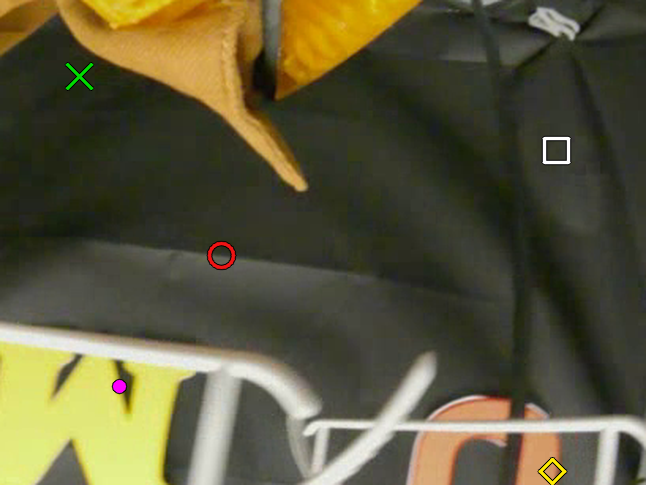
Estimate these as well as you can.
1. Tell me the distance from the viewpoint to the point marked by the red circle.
0.730m, roughly.
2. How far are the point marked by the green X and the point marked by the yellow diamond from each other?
Close to 1.171m.
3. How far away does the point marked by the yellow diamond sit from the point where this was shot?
It's roughly 0.657m from the lens.
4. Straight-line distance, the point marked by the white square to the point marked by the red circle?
approx 0.658m
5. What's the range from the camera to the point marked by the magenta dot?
Its depth is about 0.639m.
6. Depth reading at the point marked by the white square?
Approximately 0.886m.
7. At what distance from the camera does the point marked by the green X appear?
I'd estimate 0.886m.
